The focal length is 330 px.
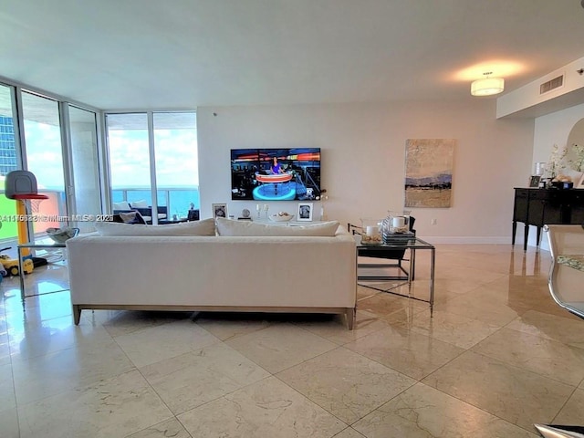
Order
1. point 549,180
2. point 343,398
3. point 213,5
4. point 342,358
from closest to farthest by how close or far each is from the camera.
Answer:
point 343,398 → point 342,358 → point 213,5 → point 549,180

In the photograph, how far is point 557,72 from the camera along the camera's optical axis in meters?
4.12

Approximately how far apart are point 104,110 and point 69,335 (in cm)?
531

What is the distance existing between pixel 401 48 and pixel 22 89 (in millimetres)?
5191

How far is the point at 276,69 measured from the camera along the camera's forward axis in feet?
13.5

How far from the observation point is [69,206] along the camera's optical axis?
5.62 m

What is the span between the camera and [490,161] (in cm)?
580

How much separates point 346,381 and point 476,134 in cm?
546

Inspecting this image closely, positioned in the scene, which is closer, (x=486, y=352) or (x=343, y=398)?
(x=343, y=398)

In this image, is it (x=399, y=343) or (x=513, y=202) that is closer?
(x=399, y=343)

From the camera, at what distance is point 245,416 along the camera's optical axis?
5.16ft

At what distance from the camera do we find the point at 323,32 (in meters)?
3.07

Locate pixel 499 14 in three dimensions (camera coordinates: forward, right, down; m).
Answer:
(2.76, 1.76, -1.73)

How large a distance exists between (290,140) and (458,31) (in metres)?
3.36

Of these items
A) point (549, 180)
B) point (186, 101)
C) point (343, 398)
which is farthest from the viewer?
point (186, 101)

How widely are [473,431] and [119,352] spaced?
2.11 metres

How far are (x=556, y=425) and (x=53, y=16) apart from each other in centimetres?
443

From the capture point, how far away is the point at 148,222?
6.69 metres

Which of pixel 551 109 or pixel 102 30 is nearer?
pixel 102 30

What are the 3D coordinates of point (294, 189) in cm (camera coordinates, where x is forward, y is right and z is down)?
(601, 4, -55)

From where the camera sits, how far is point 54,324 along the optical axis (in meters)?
2.64

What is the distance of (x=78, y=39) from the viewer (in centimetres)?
325

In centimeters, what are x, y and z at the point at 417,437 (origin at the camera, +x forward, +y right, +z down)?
(143, 55, 96)
